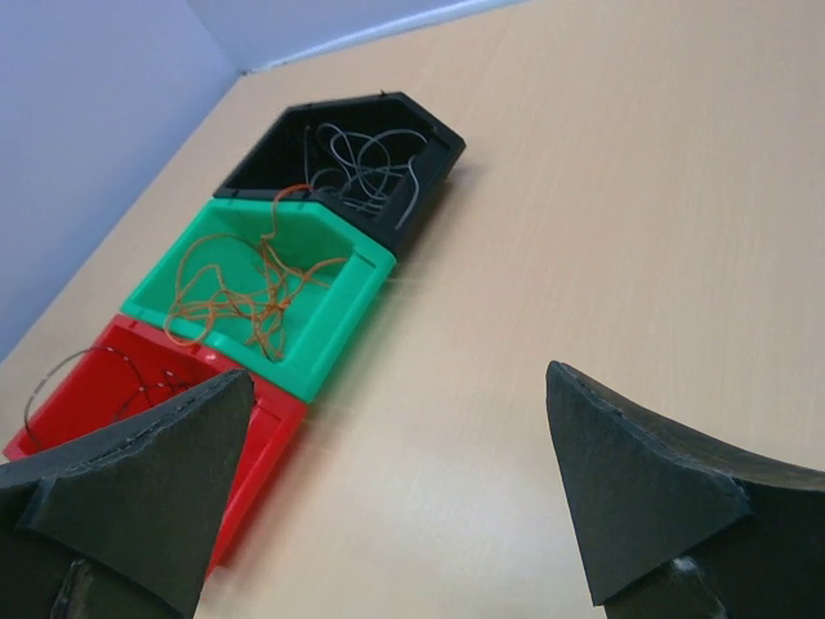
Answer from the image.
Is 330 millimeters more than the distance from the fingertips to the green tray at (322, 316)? yes
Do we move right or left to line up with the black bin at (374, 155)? I'm going with left.
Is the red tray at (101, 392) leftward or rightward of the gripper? From what I can see, left.
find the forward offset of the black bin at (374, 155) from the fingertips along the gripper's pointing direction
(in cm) 32.4 centimeters or so.
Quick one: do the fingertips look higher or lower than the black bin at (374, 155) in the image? The fingertips are lower in the image.
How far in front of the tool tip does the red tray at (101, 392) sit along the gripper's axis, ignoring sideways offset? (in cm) 11.8 centimeters ahead.
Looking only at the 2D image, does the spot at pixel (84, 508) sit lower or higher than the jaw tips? In the 2D image, the spot at pixel (84, 508) appears lower than the jaw tips.
